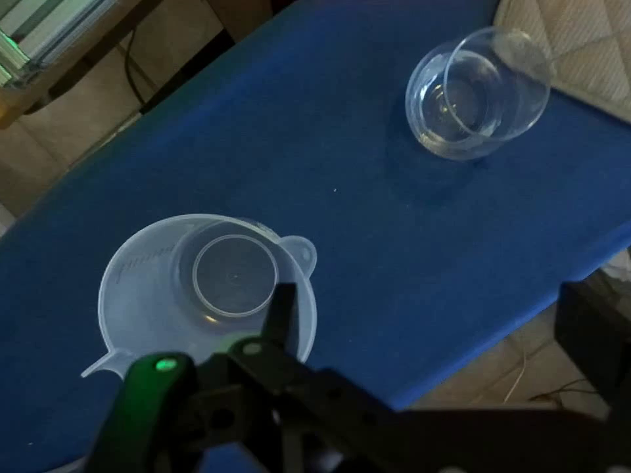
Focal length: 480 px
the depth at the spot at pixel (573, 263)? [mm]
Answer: 427
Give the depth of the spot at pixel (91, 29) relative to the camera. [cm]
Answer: 46.0
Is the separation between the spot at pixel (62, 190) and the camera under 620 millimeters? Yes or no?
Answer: yes
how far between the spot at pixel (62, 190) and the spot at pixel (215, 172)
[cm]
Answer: 12.3
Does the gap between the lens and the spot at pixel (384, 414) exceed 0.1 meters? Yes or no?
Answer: no
